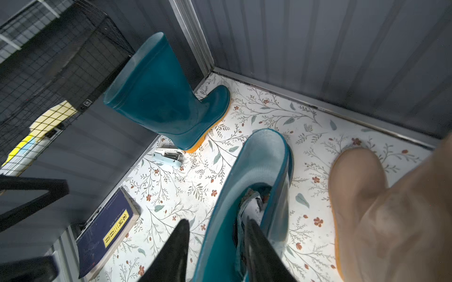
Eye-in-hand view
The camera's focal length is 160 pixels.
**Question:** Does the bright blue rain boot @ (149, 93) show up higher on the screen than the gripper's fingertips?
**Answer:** Yes.

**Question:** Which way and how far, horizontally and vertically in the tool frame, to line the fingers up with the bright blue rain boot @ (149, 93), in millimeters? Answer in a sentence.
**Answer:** To line the gripper up with the bright blue rain boot @ (149, 93) in its own frame, it should move 138 mm left and 23 mm up.

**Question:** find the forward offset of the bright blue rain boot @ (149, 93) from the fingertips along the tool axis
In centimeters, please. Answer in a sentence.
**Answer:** The axial distance from the jaws to the bright blue rain boot @ (149, 93) is 25.1 cm.

